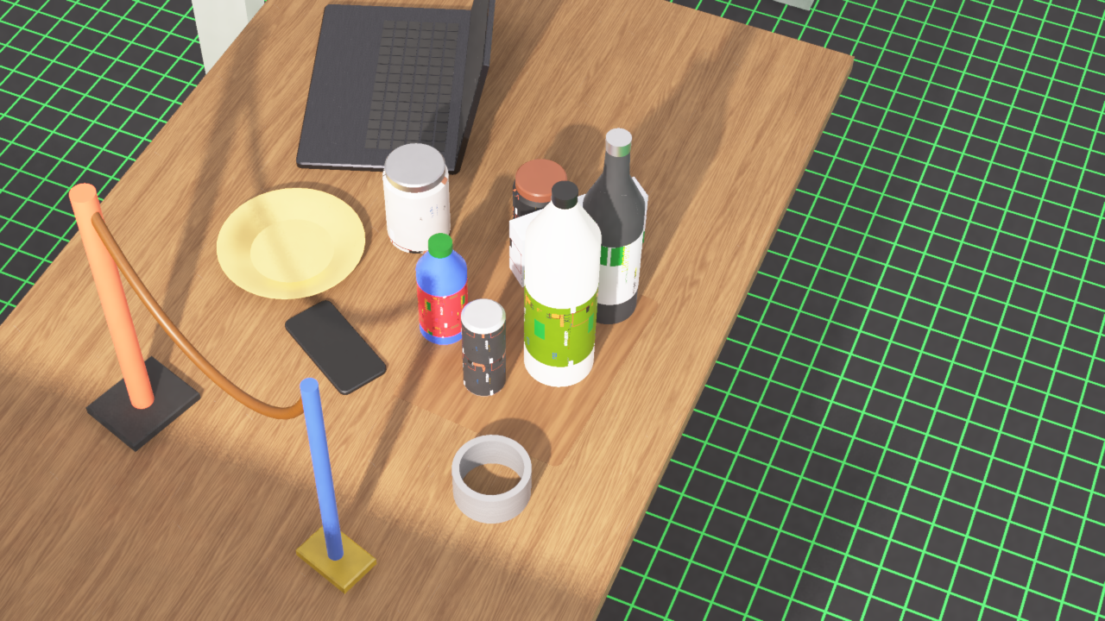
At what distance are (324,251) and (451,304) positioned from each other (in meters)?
0.242

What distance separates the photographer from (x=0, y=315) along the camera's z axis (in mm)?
3093

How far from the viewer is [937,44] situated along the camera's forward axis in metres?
3.606

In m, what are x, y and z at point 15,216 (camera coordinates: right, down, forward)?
(-1.037, -0.181, 3.245)

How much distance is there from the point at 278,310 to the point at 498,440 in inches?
14.62

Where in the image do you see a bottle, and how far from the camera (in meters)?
(617, 229), 2.014 meters

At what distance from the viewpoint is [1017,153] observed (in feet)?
11.170

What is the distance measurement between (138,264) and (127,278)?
1.325ft

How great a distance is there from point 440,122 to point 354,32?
0.229 m

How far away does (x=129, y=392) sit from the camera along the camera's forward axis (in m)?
2.021

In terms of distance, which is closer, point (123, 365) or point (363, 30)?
point (123, 365)

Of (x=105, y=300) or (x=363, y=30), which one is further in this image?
(x=363, y=30)

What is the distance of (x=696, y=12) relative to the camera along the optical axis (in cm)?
253.6

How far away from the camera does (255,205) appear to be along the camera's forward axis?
7.380 feet

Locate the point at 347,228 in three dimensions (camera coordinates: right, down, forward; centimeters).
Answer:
(-27.2, -10.8, 223.2)

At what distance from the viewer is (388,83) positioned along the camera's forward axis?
240.8cm

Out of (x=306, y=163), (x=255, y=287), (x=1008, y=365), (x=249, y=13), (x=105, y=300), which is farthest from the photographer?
(x=249, y=13)

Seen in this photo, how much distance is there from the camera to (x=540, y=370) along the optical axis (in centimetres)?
207.6
